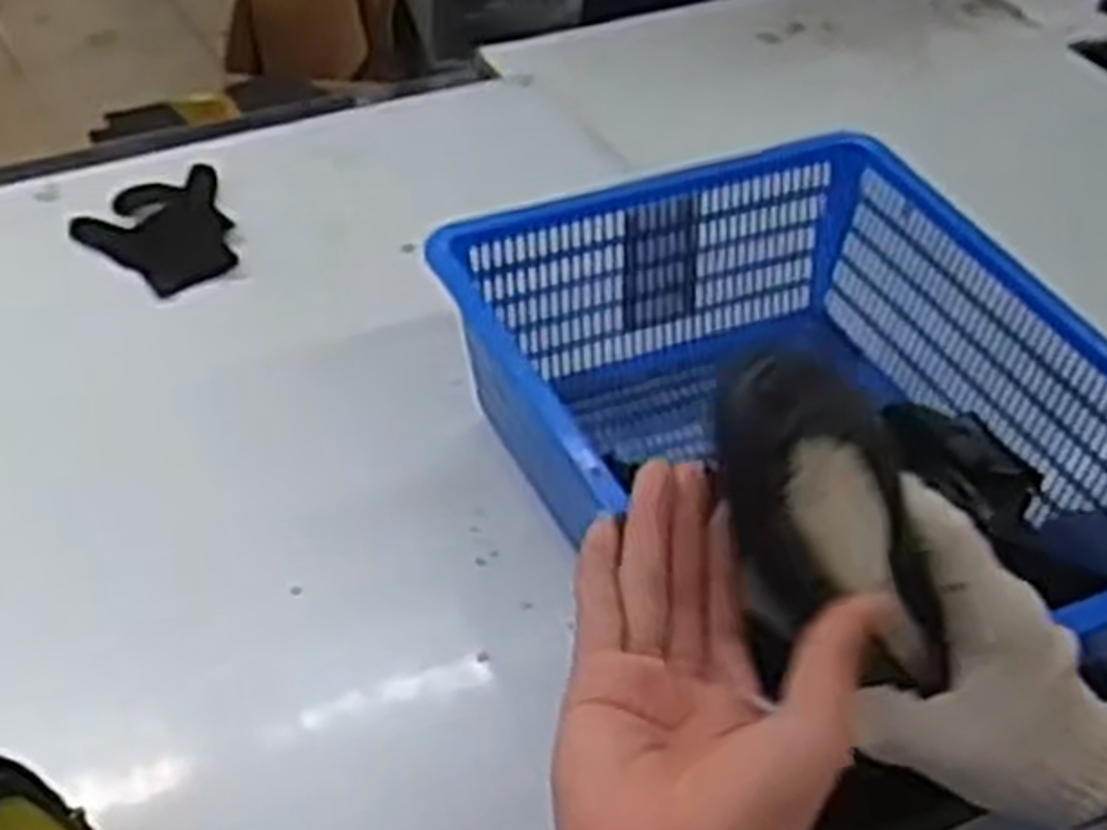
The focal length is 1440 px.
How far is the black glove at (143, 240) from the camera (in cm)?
122.5
